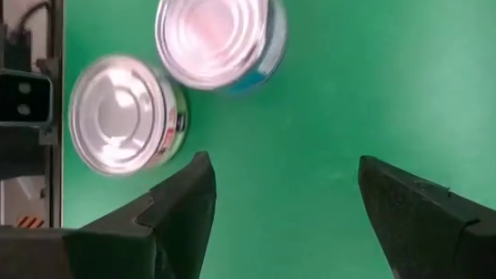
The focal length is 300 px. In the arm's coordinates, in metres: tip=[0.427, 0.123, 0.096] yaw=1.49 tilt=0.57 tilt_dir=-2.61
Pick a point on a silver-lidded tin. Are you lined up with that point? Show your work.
Silver-lidded tin: pixel (219, 26)
Where the gripper would land: (324, 157)
Offset right in the picture ≈ -0.056 m
Offset up in the picture ≈ 0.080 m
Picture right, in the arm's axes = (cos(yaw), sin(yaw)) = (cos(1.49), sin(1.49)) = (0.081, 0.997)
Picture up, in the arm's axes = (-sin(yaw), cos(yaw)) = (-0.997, 0.081)
Move = offset right * picture right + offset up * picture up = -0.056 * (0.081, 0.997) + 0.080 * (-0.997, 0.081) = (-0.084, -0.049) m
Target = tip + move = (0.427, 0.123) + (-0.084, -0.049) = (0.343, 0.074) m
Distance to move = sqrt((-0.084)^2 + (-0.049)^2) = 0.097 m
Lined up (within 0.02 m)? 0.097 >= 0.02, so no
